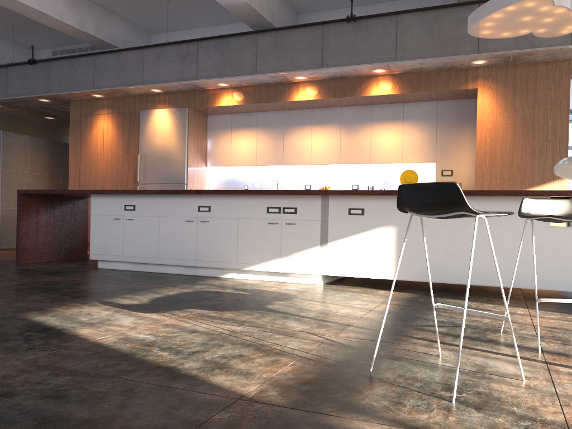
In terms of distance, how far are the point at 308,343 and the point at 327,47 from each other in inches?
199

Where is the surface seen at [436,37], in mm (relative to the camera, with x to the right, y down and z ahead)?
(1614, -2349, 6175)

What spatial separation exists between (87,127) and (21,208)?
290cm

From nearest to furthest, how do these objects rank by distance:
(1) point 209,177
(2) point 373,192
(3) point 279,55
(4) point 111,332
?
(4) point 111,332
(2) point 373,192
(3) point 279,55
(1) point 209,177

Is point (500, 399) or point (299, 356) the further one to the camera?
point (299, 356)

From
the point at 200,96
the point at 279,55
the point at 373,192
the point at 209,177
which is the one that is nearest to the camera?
the point at 373,192

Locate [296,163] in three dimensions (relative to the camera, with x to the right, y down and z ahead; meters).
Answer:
(-0.17, -1.00, 7.98)

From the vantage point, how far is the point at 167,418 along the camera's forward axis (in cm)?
163

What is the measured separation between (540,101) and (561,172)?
4.49 metres

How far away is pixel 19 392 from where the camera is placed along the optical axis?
5.99ft

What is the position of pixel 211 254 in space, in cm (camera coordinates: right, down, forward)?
(-105, 32, 548)

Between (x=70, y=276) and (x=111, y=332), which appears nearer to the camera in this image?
(x=111, y=332)

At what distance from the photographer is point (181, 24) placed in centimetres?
850

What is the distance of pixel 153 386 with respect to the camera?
192 cm

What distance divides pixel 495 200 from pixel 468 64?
8.92ft

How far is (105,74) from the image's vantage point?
8.08 m

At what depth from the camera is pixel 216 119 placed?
8.52m

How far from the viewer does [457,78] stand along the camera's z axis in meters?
6.56

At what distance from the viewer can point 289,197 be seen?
5.14 m

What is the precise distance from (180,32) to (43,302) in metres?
6.51

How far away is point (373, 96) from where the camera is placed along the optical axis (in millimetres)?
7021

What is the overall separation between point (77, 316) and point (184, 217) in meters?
2.49

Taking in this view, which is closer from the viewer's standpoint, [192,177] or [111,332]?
[111,332]
